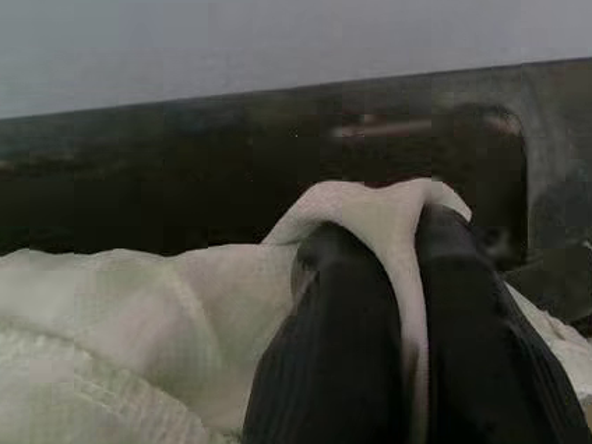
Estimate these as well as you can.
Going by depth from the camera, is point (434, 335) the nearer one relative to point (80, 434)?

yes

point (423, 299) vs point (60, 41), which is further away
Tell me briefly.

Point (60, 41), by depth.

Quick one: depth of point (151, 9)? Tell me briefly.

About 37.4 cm from the camera.

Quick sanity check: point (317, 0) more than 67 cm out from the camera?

no

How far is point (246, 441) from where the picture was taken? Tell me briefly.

Roughly 6.0 cm from the viewpoint.

